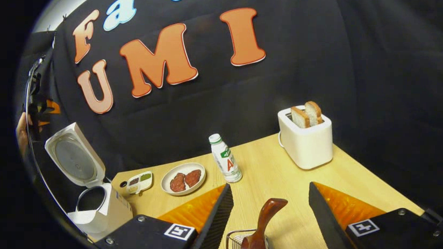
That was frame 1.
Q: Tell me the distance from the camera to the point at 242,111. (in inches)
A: 32.9 in.
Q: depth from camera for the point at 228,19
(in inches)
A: Approximately 26.0 in.
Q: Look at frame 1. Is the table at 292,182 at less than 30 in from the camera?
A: yep
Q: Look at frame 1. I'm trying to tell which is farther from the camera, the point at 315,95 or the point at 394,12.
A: The point at 315,95 is farther.
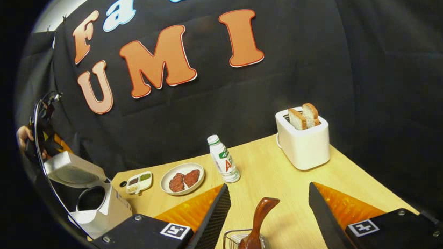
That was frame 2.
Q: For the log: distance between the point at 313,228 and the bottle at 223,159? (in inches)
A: They're about 13.8 in apart.
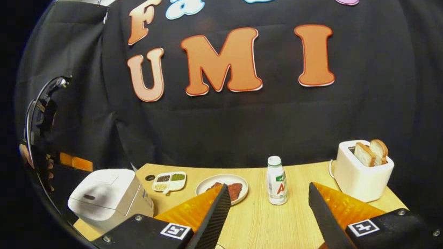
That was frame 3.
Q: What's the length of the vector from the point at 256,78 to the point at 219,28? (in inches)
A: About 12.8 in apart.
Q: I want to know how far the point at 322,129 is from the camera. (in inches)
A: Depth: 27.1 in.
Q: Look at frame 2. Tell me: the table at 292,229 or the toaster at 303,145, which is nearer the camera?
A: That would be the table.
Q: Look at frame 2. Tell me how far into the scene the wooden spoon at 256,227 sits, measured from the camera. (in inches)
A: Close to 9.2 in.
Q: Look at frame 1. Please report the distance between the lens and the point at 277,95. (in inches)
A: Around 31.3 in.
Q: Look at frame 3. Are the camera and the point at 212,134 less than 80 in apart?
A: yep
